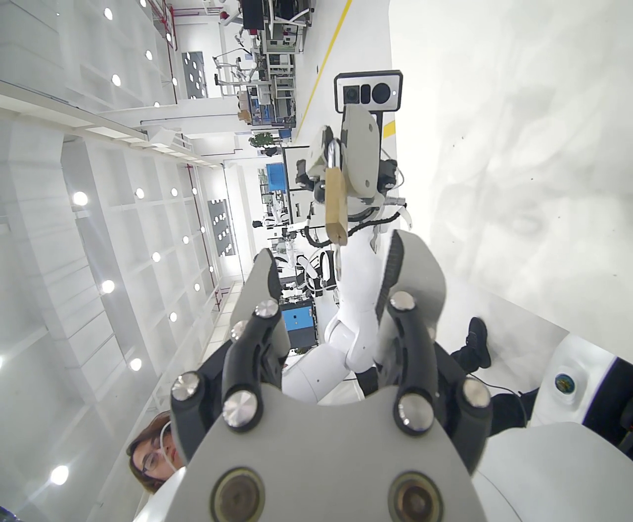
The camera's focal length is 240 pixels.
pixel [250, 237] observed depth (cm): 651
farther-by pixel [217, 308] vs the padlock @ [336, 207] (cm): 636
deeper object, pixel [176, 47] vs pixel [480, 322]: pixel [176, 47]
